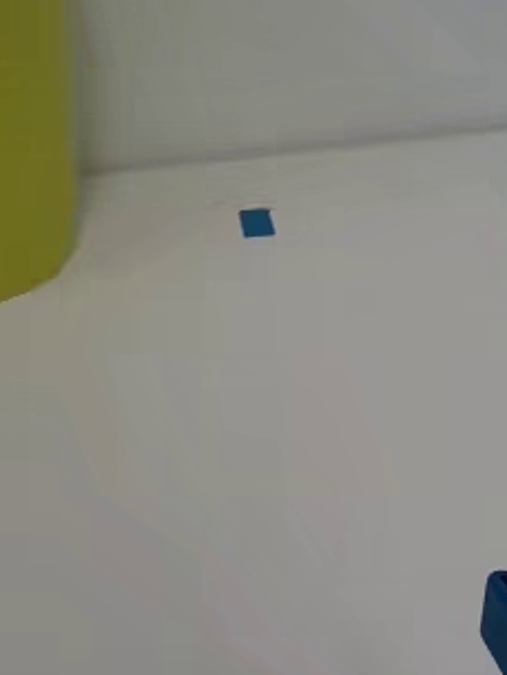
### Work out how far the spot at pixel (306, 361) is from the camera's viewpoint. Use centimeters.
Roughly 41.6 cm

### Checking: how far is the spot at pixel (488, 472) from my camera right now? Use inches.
Roughly 13.8 in

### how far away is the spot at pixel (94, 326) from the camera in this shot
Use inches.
Roughly 17.6 in

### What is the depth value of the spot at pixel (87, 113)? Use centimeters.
Roughly 59.6 cm

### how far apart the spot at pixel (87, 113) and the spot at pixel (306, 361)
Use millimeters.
Roughly 282 mm

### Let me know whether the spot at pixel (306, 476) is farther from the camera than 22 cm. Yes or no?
Yes

